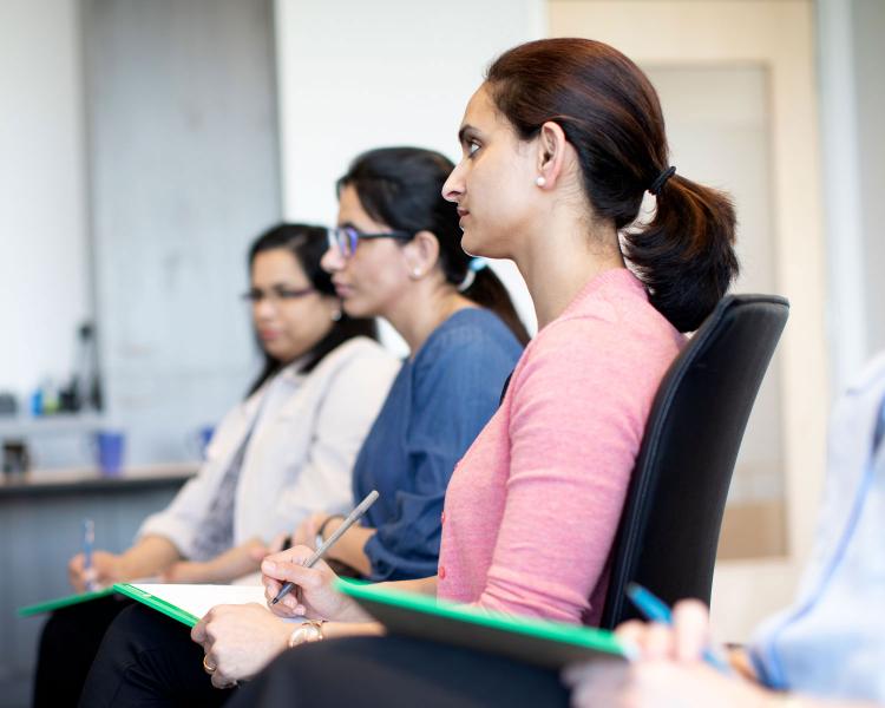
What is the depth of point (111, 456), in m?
3.486
